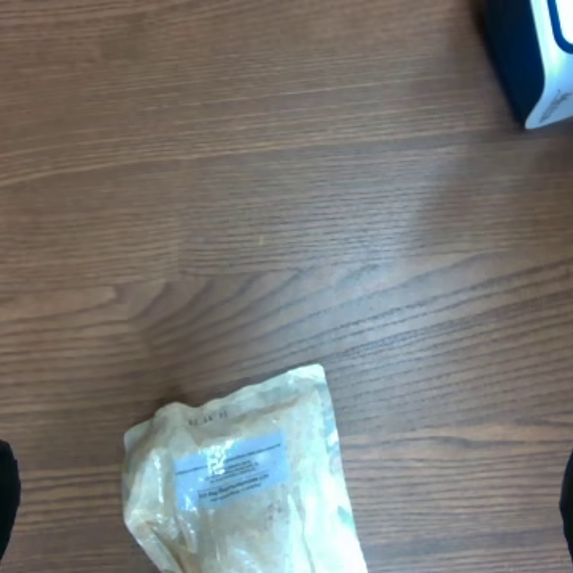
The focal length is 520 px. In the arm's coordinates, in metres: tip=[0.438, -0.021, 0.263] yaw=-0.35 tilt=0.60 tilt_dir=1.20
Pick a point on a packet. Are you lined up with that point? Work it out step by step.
Packet: at (236, 491)
Where the gripper would land, going straight down: (273, 392)
Error right in the picture ≈ -0.023 m
Error up in the picture ≈ -0.059 m
Picture right, in the arm's axes = (cos(yaw), sin(yaw)) = (cos(-0.35), sin(-0.35)) = (0.939, -0.343)
Picture up, in the arm's axes = (-sin(yaw), cos(yaw)) = (0.343, 0.939)
Move = error right × picture right + error up × picture up = -0.023 × (0.939, -0.343) + (-0.059) × (0.343, 0.939) = (-0.042, -0.048) m
New position = tip + move = (0.438, -0.021) + (-0.042, -0.048) = (0.396, -0.069) m
Distance to move = √((-0.042)² + (-0.048)²) = 0.064 m
Lined up (within 0.02 m)? 0.064 ≥ 0.02, so no
